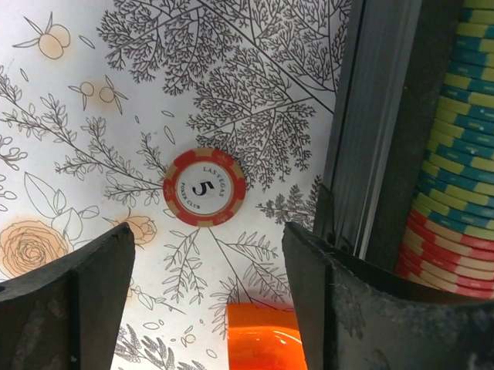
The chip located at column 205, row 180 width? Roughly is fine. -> 0.04 m
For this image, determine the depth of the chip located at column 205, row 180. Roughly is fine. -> 0.16 m
